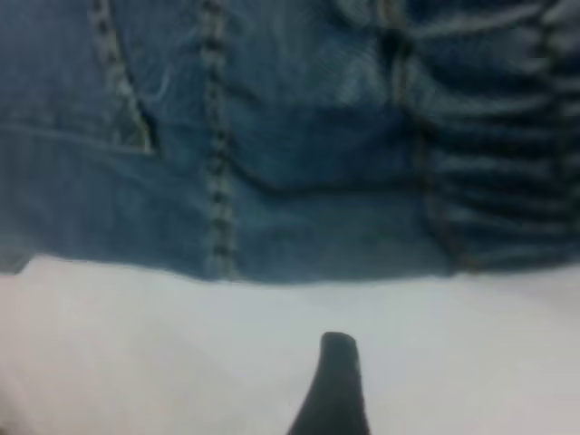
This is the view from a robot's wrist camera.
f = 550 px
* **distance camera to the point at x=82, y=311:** 29.9 cm
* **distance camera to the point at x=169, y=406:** 29.0 cm
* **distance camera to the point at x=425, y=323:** 16.8 cm
